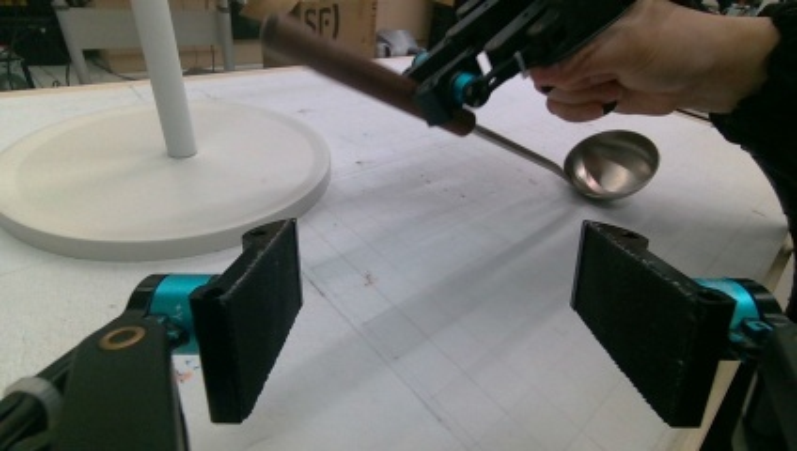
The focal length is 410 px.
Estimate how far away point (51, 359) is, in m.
0.16
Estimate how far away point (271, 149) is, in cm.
30.7
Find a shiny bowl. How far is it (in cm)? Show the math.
Location: (609, 164)
Opposite edges: (611, 130), (611, 200)
Apparent size = 200 − 130 = 70 px
Physical size ≈ 5.7 cm
Depth = focal length × physical size / apparent size = 410 × 5.7 / 70 = 33.4 cm
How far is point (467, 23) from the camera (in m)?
0.24
